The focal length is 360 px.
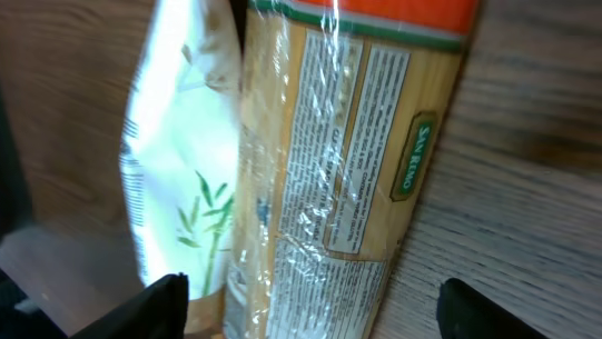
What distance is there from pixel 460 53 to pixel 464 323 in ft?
0.262

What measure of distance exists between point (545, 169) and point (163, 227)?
0.165 m

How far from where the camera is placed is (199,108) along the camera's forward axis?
156mm

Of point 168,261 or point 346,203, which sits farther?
point 168,261

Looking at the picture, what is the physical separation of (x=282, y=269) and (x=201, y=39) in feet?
0.318

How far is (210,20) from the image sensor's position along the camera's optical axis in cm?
13.6

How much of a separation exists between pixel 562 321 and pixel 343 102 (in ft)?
0.367

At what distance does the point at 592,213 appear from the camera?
112 mm

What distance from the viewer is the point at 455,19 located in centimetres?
10.3

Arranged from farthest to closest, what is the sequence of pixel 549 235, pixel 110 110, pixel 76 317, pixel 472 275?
1. pixel 76 317
2. pixel 110 110
3. pixel 472 275
4. pixel 549 235

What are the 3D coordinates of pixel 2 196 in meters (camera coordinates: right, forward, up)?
(-0.333, 0.413, -0.030)

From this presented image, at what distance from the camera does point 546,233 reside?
0.398 ft

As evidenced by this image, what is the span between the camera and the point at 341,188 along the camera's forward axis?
0.409ft

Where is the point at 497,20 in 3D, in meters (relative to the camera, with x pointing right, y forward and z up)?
(0.063, 0.112, 0.048)

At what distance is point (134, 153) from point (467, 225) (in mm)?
146

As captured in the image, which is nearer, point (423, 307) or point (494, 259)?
point (494, 259)

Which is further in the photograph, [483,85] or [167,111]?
[167,111]

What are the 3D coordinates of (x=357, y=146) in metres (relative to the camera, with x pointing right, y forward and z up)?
(0.019, 0.117, 0.008)

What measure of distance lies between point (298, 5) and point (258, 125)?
4.6 centimetres

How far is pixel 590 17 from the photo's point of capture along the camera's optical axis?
99 mm

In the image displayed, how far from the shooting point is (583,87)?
10.4cm

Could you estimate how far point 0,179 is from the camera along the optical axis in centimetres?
40.8

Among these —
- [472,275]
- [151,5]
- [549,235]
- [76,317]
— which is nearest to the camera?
[549,235]
